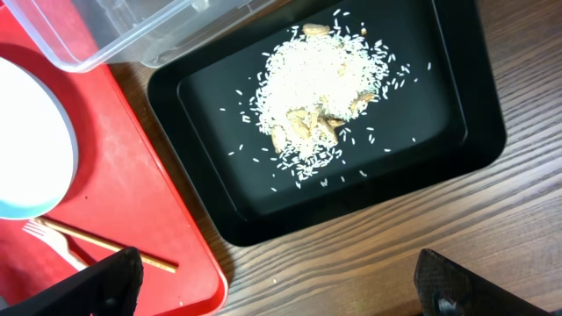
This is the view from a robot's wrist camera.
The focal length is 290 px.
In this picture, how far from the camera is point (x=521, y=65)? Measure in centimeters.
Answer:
25.2
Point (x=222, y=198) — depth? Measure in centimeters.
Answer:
30.5
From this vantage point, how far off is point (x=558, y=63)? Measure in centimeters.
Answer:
24.9
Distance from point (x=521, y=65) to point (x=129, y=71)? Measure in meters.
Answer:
0.368
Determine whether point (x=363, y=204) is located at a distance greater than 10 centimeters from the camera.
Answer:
Yes.
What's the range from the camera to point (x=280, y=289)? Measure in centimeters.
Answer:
34.5
